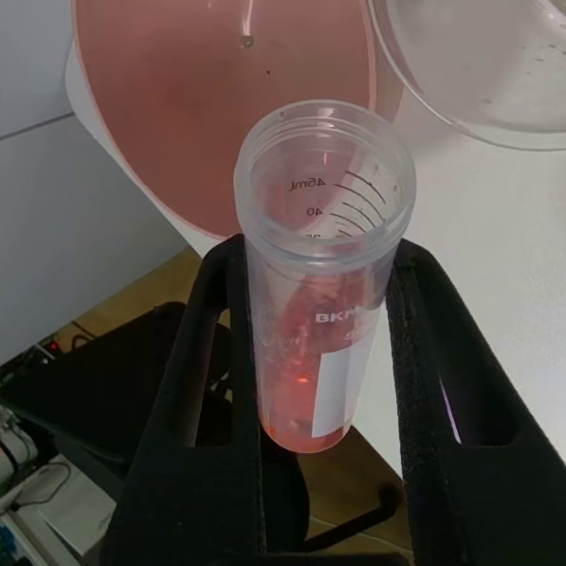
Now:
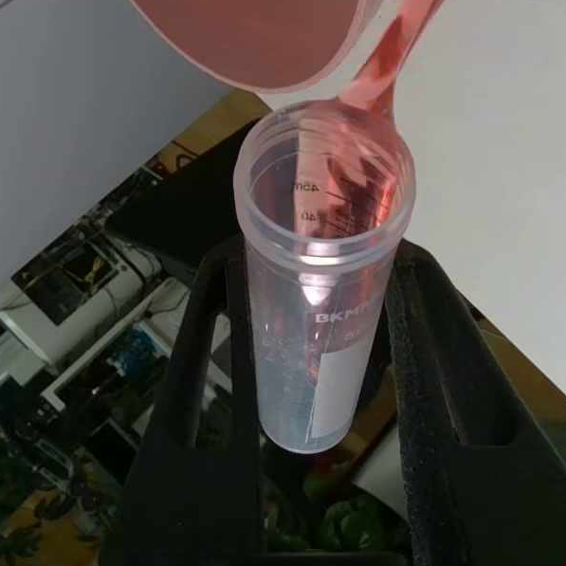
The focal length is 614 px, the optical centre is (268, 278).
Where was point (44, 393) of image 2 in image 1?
out of view
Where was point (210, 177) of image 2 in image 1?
[119, 353]
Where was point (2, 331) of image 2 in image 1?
out of view
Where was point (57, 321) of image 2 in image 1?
out of view
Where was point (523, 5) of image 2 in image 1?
[466, 198]
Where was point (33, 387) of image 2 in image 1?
out of view
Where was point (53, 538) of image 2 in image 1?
out of view
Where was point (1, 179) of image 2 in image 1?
out of view
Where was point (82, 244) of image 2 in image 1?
out of view
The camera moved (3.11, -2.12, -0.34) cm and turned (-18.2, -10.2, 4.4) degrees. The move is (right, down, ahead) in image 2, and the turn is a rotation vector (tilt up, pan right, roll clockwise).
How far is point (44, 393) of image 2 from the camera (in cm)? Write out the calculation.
Same point in image 1: out of view, so can't triangulate
Depth by eye: about 310.0 cm
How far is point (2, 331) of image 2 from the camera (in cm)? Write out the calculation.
Same point in image 1: out of view, so can't triangulate
Depth by eye: about 308.8 cm
